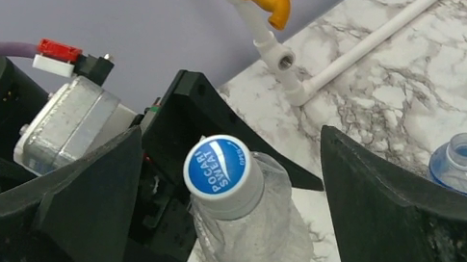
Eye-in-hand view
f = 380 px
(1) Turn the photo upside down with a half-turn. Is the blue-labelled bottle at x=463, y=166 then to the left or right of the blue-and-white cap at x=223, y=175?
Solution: left
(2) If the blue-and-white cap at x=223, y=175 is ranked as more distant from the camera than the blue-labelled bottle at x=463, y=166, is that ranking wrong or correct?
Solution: wrong
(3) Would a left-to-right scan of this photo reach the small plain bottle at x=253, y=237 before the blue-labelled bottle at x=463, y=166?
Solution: yes
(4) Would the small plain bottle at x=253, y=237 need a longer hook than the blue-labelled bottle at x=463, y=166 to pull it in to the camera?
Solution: no
